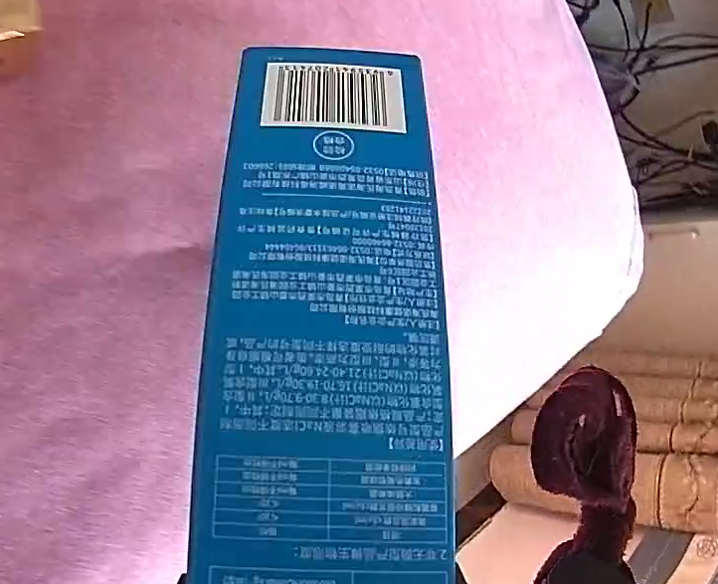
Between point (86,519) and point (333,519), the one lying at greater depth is point (86,519).
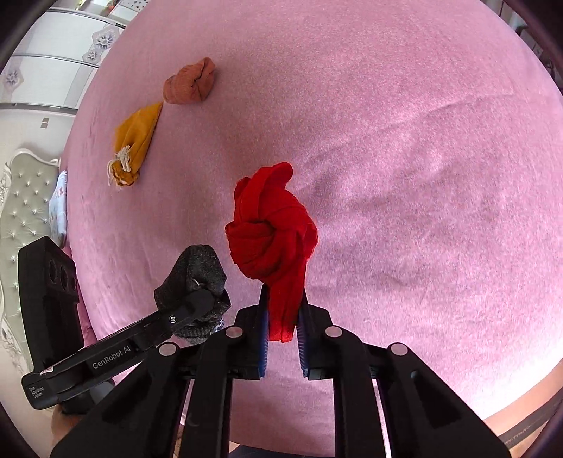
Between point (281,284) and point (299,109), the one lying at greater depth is point (299,109).
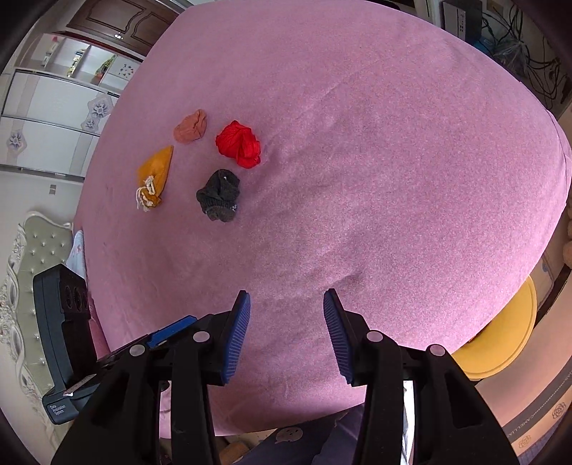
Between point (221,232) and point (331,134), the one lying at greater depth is point (221,232).
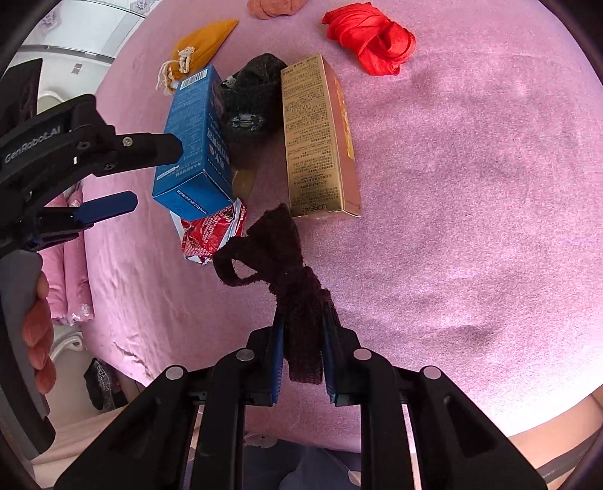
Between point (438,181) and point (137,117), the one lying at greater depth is point (137,117).
